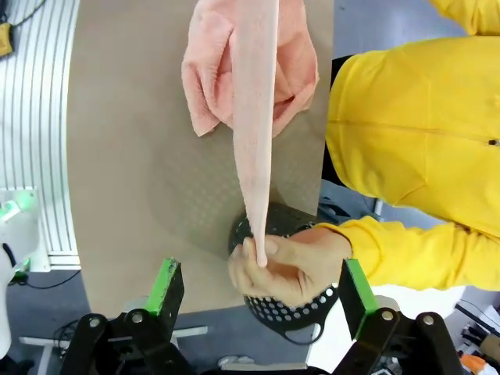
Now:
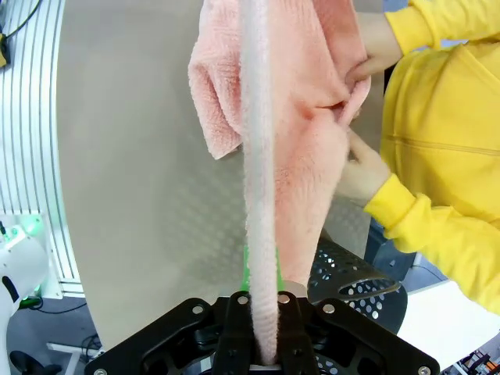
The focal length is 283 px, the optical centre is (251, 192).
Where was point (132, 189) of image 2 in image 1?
[128, 160]
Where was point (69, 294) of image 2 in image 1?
[57, 267]
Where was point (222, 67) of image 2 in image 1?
[208, 65]
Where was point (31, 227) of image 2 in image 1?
[25, 202]
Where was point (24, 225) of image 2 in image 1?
[18, 200]
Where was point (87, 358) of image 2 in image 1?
[59, 350]
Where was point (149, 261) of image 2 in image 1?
[139, 223]
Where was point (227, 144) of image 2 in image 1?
[208, 124]
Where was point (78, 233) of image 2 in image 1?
[78, 200]
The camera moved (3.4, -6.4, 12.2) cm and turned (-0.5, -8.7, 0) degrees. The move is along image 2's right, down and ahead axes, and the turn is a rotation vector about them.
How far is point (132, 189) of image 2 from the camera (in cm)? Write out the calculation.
In image 1: (128, 160)
Lens distortion: too large to triangulate
Depth ≈ 44.9 cm
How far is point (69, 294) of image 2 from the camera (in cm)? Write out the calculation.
In image 1: (57, 267)
Lens distortion: too large to triangulate
Depth ≈ 61.3 cm
